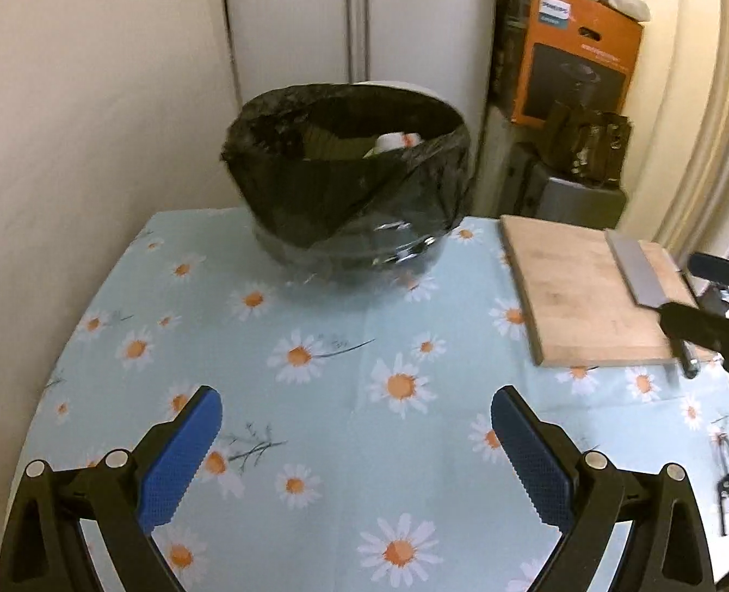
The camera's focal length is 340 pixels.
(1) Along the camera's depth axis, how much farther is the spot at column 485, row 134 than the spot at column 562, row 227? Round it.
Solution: Approx. 0.75 m.
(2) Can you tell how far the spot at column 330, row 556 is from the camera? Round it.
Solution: Approx. 0.20 m.
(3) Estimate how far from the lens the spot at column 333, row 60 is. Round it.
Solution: Approx. 1.03 m.
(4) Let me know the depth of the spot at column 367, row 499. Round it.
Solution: Approx. 0.24 m.
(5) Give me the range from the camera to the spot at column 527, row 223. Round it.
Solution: Approx. 0.45 m.
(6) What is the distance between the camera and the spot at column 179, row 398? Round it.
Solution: Approx. 0.29 m.
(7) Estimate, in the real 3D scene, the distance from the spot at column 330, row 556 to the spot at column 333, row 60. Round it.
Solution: Approx. 1.37 m.
